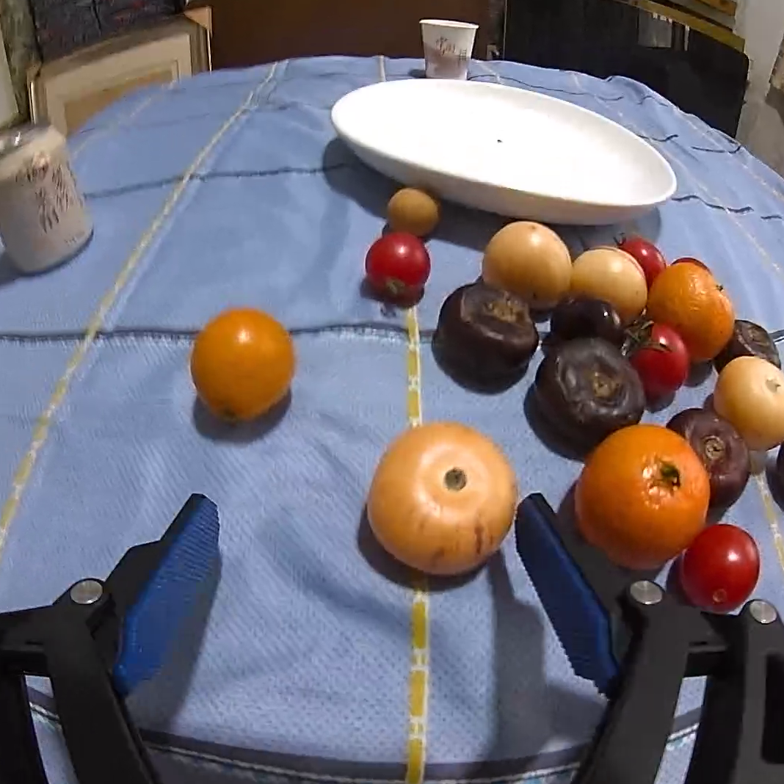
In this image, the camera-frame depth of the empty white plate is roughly 0.308 meters.
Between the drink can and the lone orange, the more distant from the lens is the drink can.
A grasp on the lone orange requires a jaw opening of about 0.035 meters.
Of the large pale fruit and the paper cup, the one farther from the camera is the paper cup.
